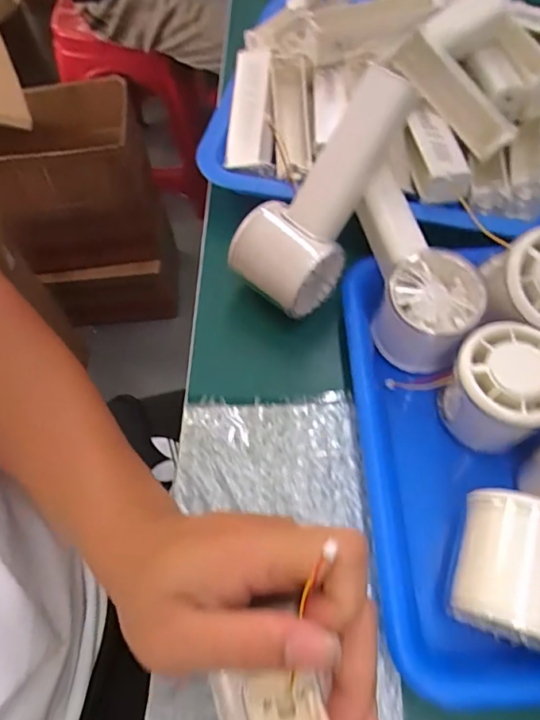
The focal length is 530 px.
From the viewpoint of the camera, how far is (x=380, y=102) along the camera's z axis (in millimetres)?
308

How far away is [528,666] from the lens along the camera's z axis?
248 millimetres

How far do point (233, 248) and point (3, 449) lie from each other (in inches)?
7.42

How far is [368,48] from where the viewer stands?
37.2cm

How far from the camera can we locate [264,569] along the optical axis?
0.689ft

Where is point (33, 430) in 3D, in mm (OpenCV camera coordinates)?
(-136, 40, 306)

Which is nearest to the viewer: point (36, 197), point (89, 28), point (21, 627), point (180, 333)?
point (21, 627)

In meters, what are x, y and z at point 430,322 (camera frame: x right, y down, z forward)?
(0.090, -0.021, 0.299)

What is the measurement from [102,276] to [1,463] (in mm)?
834

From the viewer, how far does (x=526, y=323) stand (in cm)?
28.6

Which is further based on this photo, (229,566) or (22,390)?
(22,390)

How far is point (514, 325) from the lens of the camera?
286 millimetres

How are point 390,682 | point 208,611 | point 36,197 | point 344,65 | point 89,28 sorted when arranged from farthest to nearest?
point 89,28 > point 36,197 > point 344,65 > point 390,682 > point 208,611

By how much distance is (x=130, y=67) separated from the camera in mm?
982

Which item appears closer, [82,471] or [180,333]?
[82,471]

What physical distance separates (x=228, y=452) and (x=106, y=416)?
77 millimetres

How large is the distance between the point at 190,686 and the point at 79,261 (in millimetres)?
921

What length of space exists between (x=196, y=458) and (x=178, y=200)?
1014 mm

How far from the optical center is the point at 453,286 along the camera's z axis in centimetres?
30.2

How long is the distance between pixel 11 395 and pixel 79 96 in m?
0.910

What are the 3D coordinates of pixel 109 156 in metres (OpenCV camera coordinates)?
(-0.252, -0.320, 0.840)

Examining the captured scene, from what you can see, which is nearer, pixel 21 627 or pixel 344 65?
pixel 21 627

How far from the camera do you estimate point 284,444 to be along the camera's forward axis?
1.061 ft
